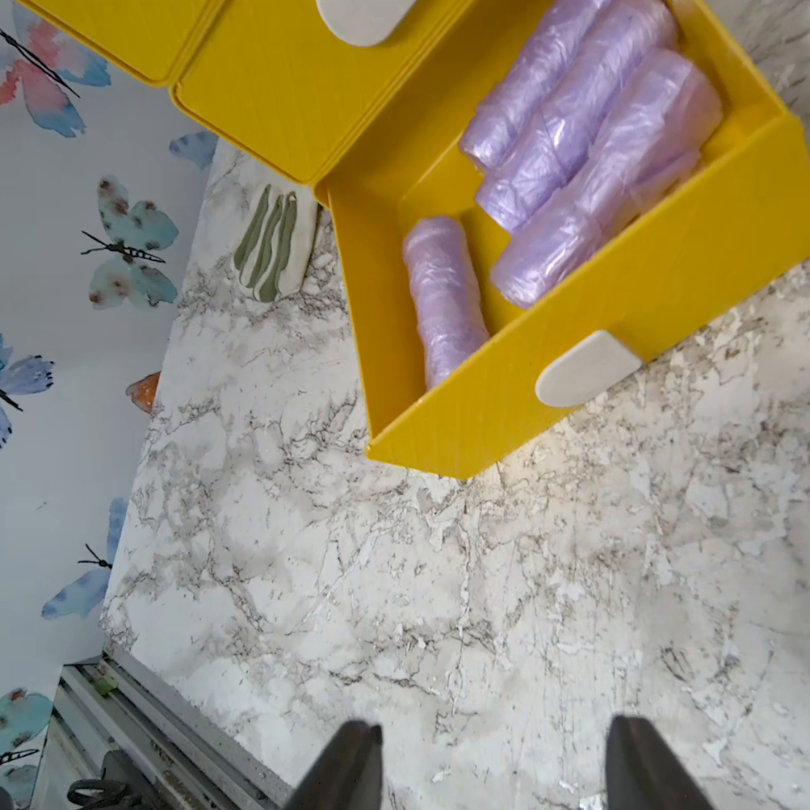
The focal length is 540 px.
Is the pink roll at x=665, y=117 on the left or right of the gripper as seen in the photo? Right
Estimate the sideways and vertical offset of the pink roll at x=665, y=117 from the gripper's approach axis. Right: 7.0 cm and up: 10.0 cm
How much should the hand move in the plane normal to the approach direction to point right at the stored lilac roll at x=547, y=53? Right: 3.0 cm and up: 12.7 cm
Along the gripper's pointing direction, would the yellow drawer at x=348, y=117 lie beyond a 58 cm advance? No
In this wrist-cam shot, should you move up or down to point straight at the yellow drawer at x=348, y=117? Up
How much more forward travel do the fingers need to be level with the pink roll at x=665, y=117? 17.6 cm
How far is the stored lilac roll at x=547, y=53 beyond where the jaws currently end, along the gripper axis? 24.0 cm
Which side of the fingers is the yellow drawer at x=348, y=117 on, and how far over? Left: 6.6 cm
